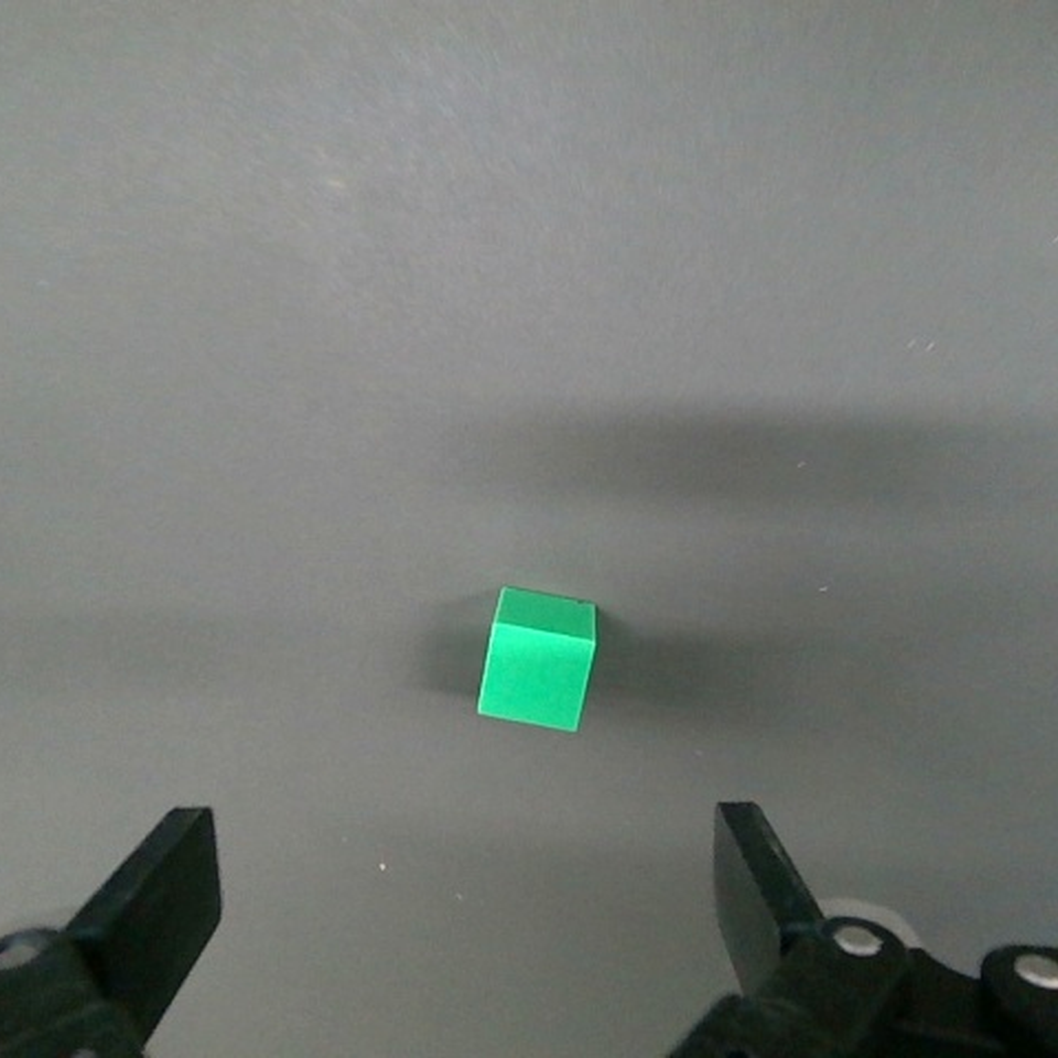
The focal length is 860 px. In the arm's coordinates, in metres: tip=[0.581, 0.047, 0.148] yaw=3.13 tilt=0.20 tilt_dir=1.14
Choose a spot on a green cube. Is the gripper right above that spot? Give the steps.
Green cube: pixel (543, 633)
Going straight down, the gripper lands at: (521, 629)
Offset right in the picture: about 0.007 m
Offset up in the picture: about -0.001 m
Picture right, in the arm's axes = (cos(yaw), sin(yaw)) = (cos(3.13), sin(3.13)) = (-1.000, 0.012)
Picture up, in the arm's axes = (-sin(yaw), cos(yaw)) = (-0.012, -1.000)
Move = offset right * picture right + offset up * picture up = 0.007 * (-1.000, 0.012) + (-0.001) * (-0.012, -1.000) = (-0.007, 0.001) m
Target = tip + move = (0.581, 0.047) + (-0.007, 0.001) = (0.574, 0.048) m
Distance to move = sqrt((-0.007)^2 + 0.001^2) = 0.007 m
Lined up (within 0.02 m)? 0.007 < 0.02, so yes
